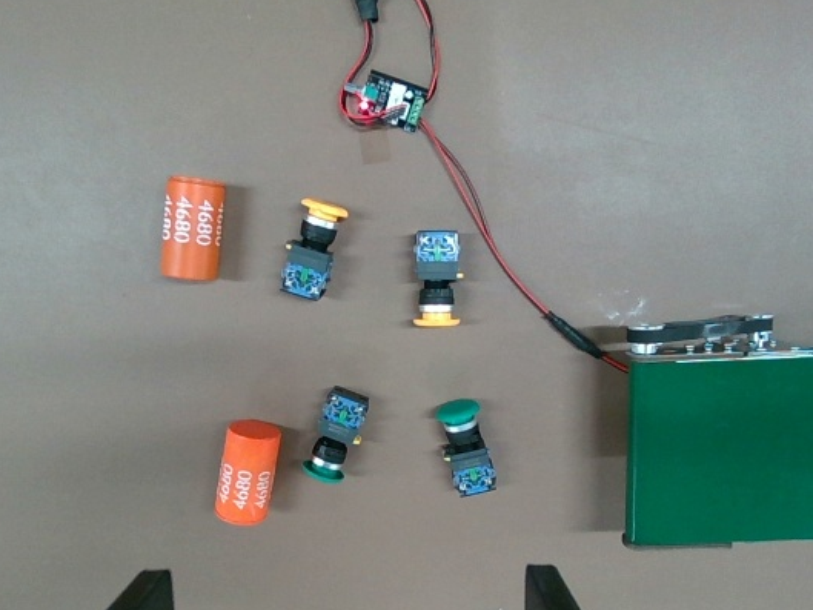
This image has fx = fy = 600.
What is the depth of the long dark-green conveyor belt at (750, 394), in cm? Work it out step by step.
Actual size ≈ 17.6 cm
Endpoints: (750, 315), (750, 541)
Size in the image = 541 - 315 = 226 px
Distance = focal length · actual size / size in the image = 600 · 17.6 / 226 = 46.7 cm
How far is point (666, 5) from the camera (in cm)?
45.8
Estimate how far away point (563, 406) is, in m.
0.523
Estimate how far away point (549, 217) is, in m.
0.493
